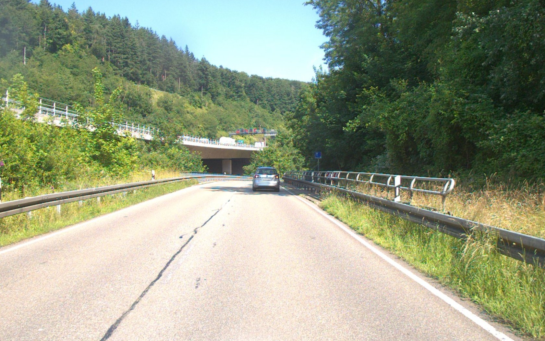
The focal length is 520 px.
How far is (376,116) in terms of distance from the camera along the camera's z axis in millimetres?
21898

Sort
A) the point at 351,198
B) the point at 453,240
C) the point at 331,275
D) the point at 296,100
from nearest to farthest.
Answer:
1. the point at 331,275
2. the point at 453,240
3. the point at 351,198
4. the point at 296,100

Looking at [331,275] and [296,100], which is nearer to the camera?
[331,275]

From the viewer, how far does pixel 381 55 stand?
3112 centimetres

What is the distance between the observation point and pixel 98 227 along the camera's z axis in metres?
13.2

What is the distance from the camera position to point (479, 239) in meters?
6.36

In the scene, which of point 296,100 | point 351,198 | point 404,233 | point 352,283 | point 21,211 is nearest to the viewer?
point 352,283

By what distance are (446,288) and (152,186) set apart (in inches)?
869

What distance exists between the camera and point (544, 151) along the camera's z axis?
49.3 feet

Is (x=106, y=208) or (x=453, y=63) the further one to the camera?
(x=453, y=63)

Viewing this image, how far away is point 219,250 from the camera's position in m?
9.68

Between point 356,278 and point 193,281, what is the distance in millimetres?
2274

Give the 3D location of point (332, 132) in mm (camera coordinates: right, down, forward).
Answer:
(4111, -2464, 35773)

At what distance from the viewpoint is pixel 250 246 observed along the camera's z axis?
1008 centimetres

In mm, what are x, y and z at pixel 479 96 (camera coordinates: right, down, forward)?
(7003, -2377, 17771)

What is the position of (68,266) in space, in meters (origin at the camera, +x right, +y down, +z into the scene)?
(-3.12, 1.40, 7.99)

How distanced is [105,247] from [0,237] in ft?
7.38

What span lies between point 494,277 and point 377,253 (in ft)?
11.4

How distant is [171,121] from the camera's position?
59286 mm

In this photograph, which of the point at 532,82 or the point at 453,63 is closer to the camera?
the point at 532,82

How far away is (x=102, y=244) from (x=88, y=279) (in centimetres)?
326

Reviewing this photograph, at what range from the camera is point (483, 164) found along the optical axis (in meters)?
18.0

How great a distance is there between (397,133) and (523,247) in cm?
1593
